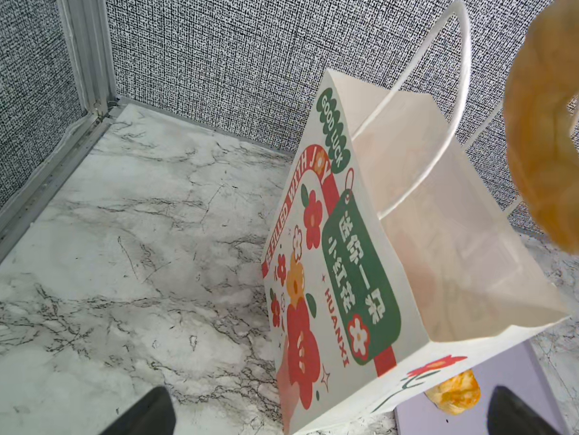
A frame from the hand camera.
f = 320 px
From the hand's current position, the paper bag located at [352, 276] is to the right.
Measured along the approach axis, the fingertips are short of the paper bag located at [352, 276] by 103 mm.
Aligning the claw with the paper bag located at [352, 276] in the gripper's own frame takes 18 mm to the right and 33 mm down.
